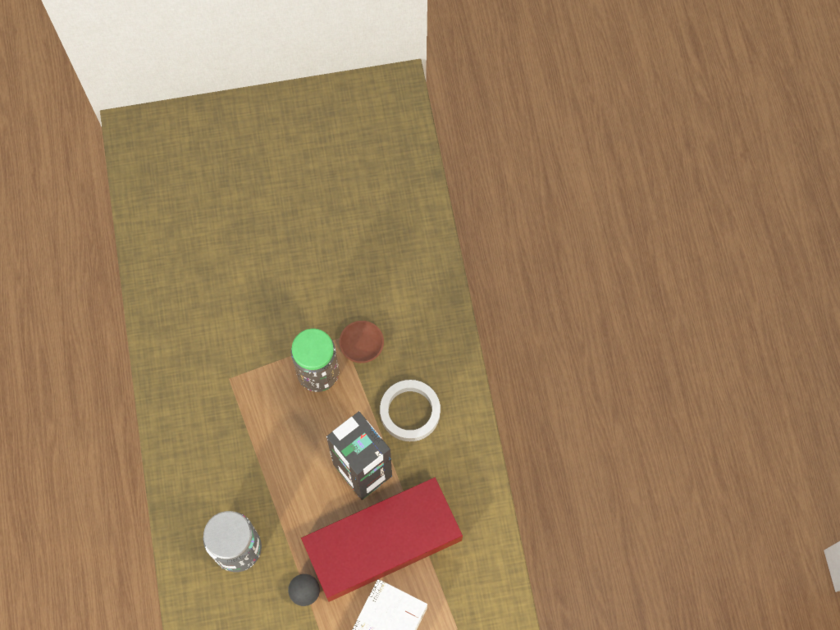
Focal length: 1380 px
the jar seen at (315, 360) camera depth:
2.26 m
more distant of the spot at (336, 137) / the box seen at (360, 455):
the spot at (336, 137)
the spot at (428, 434) or the spot at (489, 358) nearer camera:
the spot at (428, 434)
